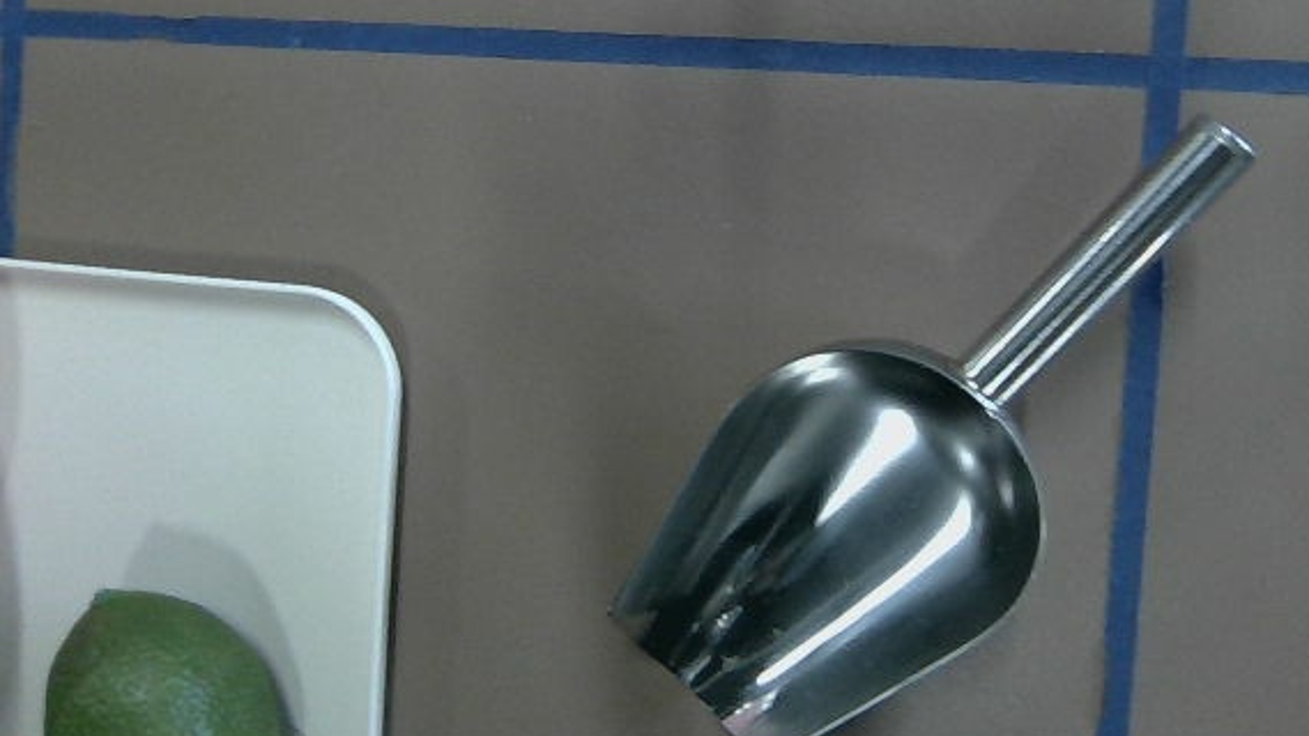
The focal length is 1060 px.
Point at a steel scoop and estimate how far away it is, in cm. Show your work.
Location: (852, 532)
Edge pixels: (693, 687), (1241, 139)
Apparent size = √((1241 − 693)² + (687 − 139)²) = 775 px
Real size ≈ 23.2 cm
Depth = focal length × real size / apparent size = 1060 × 23.2 / 775 = 31.7 cm
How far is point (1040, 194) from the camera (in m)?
0.335
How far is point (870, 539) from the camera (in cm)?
31.8
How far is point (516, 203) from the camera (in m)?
0.361
